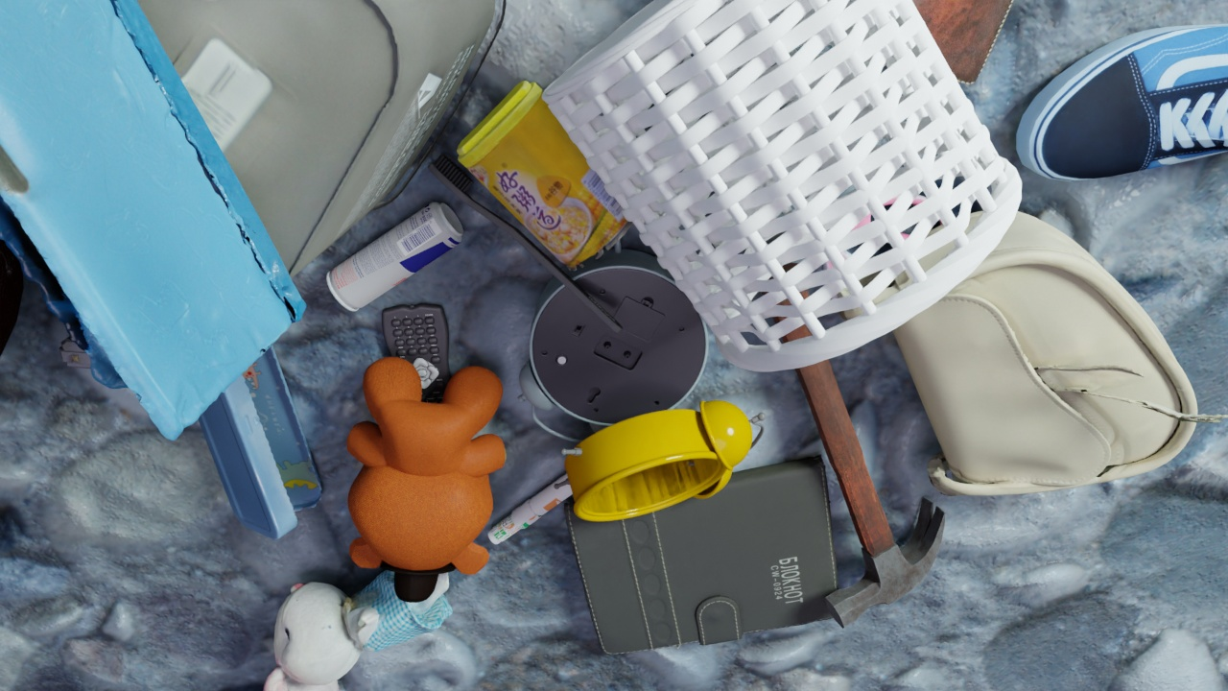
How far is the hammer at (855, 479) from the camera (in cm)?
66.2
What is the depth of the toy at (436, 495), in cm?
62.9
